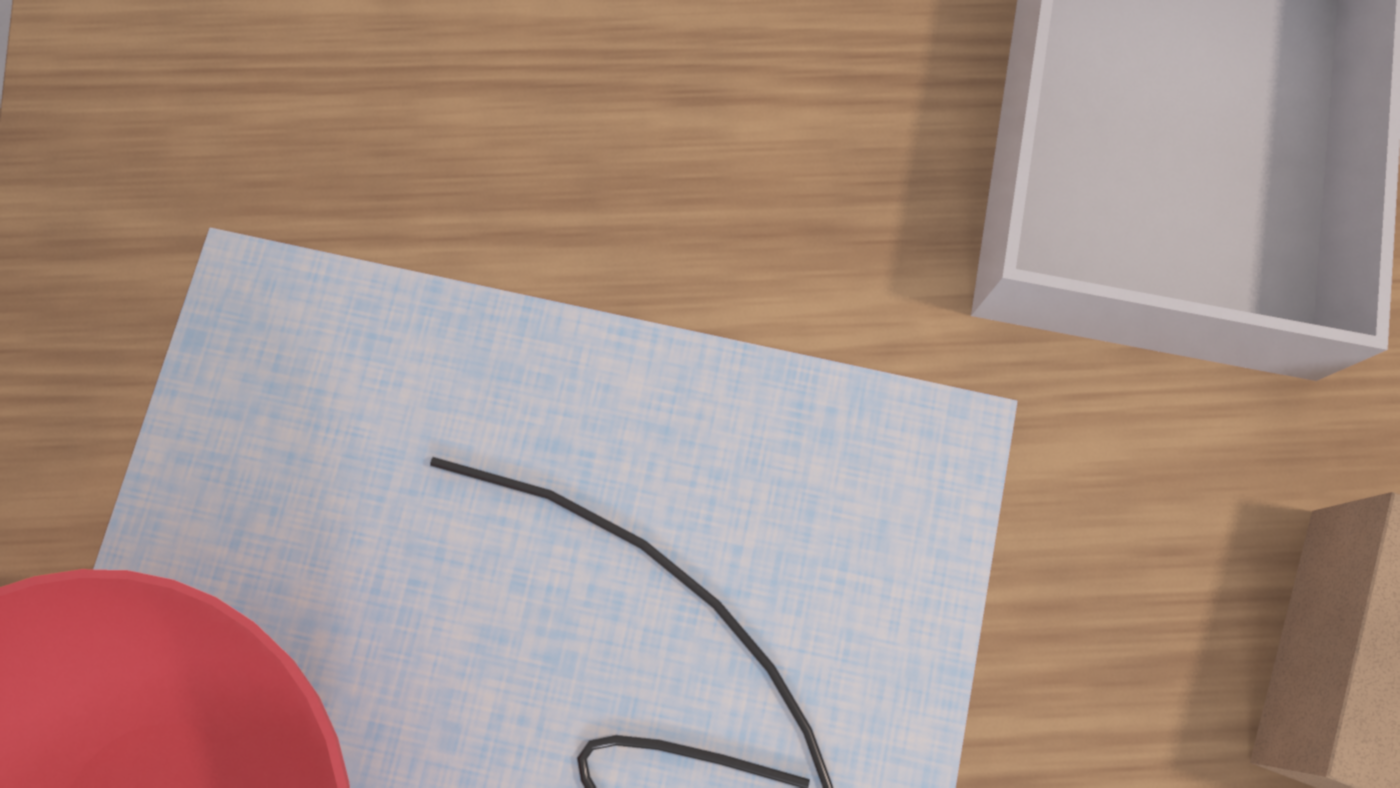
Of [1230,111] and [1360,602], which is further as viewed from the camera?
[1230,111]

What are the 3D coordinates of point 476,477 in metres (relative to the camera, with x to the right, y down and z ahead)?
(-0.093, 0.035, 0.468)

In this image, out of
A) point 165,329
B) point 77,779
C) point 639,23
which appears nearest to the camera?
point 77,779

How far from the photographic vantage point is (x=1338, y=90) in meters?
0.506

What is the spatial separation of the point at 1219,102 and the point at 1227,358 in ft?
0.400

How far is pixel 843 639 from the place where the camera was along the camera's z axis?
18.04 inches

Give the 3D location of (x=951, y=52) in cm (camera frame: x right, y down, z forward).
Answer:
(11.6, -15.7, 52.0)

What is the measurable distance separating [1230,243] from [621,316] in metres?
0.270

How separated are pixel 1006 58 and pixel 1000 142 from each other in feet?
0.156

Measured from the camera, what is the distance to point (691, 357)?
0.485 meters

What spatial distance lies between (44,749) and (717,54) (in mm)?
402

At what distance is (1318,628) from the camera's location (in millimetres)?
434

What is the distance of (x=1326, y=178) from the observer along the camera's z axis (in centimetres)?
50.2

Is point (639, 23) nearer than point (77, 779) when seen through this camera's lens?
No

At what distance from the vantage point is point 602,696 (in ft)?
1.484

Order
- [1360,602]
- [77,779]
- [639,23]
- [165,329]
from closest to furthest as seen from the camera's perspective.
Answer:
[1360,602] < [77,779] < [165,329] < [639,23]

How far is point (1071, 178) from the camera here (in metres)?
0.503

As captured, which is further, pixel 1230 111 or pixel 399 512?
pixel 1230 111

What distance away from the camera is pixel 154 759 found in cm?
44.2

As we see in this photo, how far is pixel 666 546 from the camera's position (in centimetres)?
46.6

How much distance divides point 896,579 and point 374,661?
0.705 feet

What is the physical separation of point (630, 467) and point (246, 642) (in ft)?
0.530

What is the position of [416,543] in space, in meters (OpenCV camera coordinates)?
(-0.117, 0.062, 0.466)
